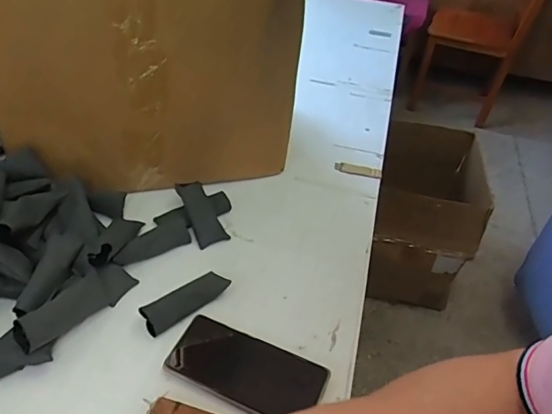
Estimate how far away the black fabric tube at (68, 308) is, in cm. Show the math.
Edge pixels: (18, 343), (126, 272)
Physical size ≈ 14.1 cm
Size in the image = √((126 - 18)² + (343 - 272)²) = 129 px
Focal length ≈ 470 px
Depth = focal length × physical size / size in the image = 470 × 14.1 / 129 = 51.4 cm
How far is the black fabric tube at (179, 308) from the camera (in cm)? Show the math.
Edge pixels: (145, 325), (231, 280)
Physical size ≈ 11.0 cm
Size in the image = √((231 - 145)² + (325 - 280)²) = 97 px
Depth = focal length × physical size / size in the image = 470 × 11.0 / 97 = 53.3 cm
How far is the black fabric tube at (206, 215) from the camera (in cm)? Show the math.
Edge pixels: (196, 181), (221, 241)
Physical size ≈ 8.7 cm
Size in the image = √((221 - 196)² + (241 - 181)²) = 65 px
Depth = focal length × physical size / size in the image = 470 × 8.7 / 65 = 62.9 cm
